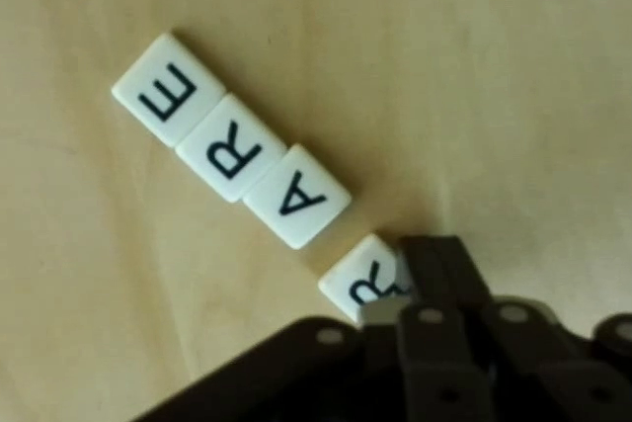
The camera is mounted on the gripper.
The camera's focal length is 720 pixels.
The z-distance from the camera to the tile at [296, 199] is 16.3 cm.
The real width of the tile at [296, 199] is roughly 1.8 cm.
